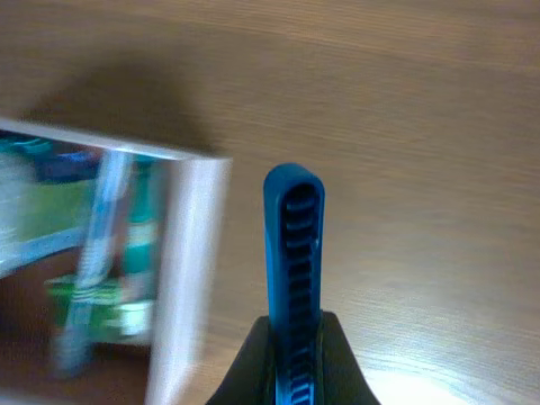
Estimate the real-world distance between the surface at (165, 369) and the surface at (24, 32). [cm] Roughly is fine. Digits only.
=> 30
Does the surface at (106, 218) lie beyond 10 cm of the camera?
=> Yes.
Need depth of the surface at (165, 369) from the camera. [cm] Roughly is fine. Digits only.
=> 27
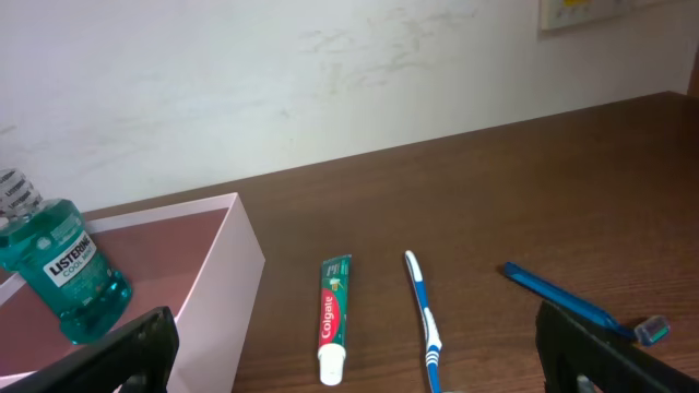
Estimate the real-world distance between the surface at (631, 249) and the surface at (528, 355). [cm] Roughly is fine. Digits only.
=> 16
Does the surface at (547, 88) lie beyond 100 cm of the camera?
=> No.
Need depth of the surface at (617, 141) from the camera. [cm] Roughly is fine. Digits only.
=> 48
